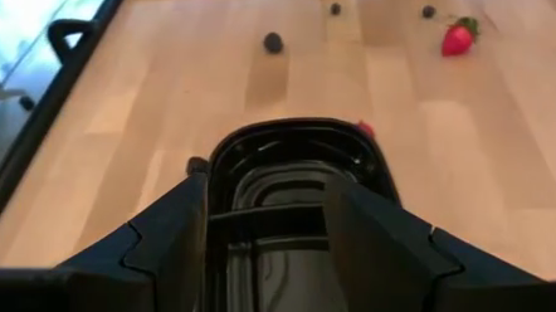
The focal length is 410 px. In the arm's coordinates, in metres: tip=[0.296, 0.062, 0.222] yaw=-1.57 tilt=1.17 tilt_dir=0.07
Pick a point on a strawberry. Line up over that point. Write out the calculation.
Strawberry: pixel (463, 30)
Spot straight below the gripper: below the image
Offset right in the image ≈ 0.224 m
Offset up in the image ≈ 0.338 m
Image right, in the arm's axes = (cos(yaw), sin(yaw)) = (cos(-1.57), sin(-1.57)) = (0.001, -1.000)
Image up, in the arm's axes = (-sin(yaw), cos(yaw)) = (1.000, 0.001)
Move = offset right × image right + offset up × image up = 0.224 × (0.001, -1.000) + 0.338 × (1.000, 0.001) = (0.338, -0.224) m
New position = tip + move = (0.296, 0.062) + (0.338, -0.224) = (0.634, -0.162) m
Length of the move = √(0.338² + (-0.224)²) = 0.405 m
Lined up before moving (within 0.02 m)? 0.405 ≥ 0.02, so no
